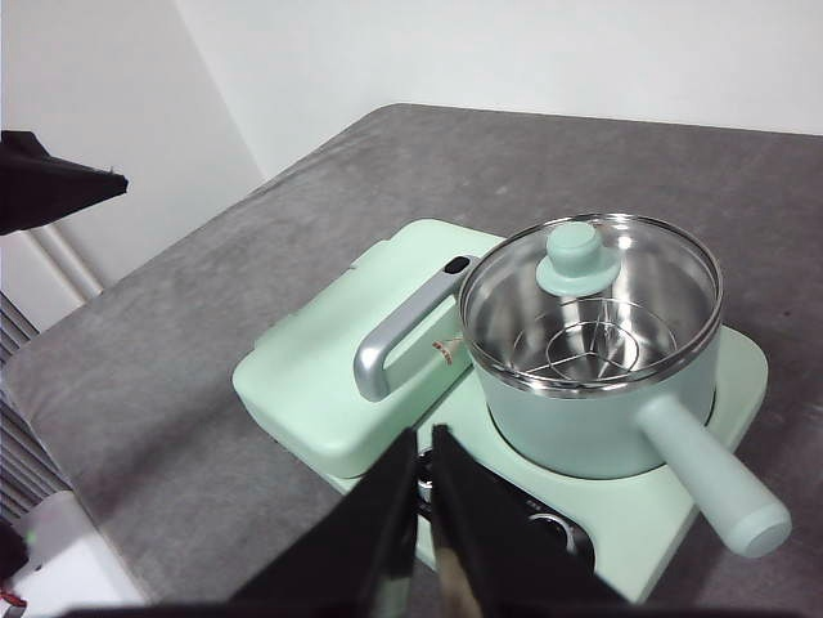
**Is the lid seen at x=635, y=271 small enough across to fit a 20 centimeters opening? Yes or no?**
yes

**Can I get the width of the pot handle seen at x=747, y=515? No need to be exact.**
Maybe 3 centimeters.

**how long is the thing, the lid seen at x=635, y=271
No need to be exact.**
15 centimeters end to end.

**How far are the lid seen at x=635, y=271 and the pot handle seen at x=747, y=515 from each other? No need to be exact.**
approx 18 centimeters

